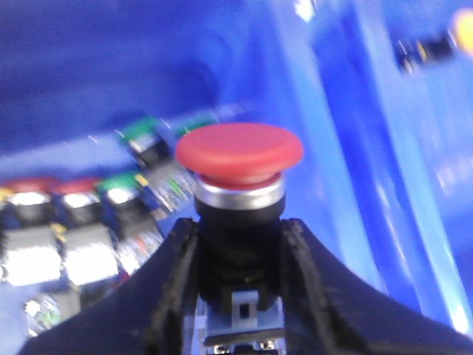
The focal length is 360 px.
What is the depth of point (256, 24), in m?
0.21
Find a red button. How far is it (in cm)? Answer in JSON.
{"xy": [233, 154], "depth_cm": 9.1}
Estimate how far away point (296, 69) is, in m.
0.20
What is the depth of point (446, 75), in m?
0.42
